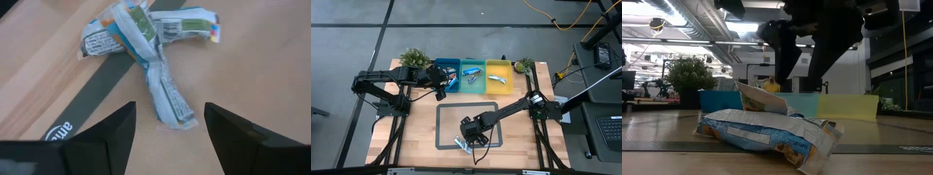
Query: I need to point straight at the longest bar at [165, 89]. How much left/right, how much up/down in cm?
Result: 0.2 centimeters to the left; 0.5 centimeters up
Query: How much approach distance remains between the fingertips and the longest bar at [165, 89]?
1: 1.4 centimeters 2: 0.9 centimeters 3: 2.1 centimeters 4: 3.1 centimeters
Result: 4
